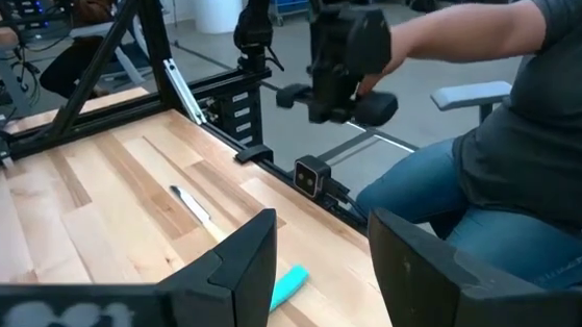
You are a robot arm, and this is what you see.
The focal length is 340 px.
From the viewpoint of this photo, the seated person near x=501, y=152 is 58.5 centimeters away.
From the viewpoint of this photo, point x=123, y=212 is 46.9 centimeters away.
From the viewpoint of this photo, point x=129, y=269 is 38.9 centimeters away.
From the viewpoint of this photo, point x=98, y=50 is 61.7 centimeters away.
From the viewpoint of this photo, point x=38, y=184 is 52.9 centimeters away.
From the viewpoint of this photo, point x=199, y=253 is 40.6 centimeters away.
